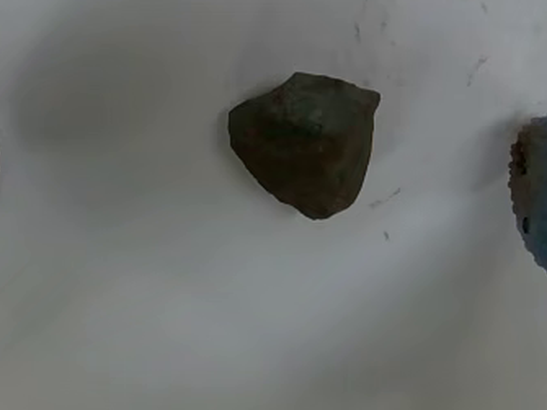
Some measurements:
Operator: How wide is the dark brown mineral from the gripper's point of view? Use millimetres. No need to be exact. Tell me briefly.
Robot: About 24 millimeters, judging by the image.
Operator: Which object lies further away from the lens, the dark brown mineral or the white paper? Answer in a sentence.
Robot: The white paper is further.
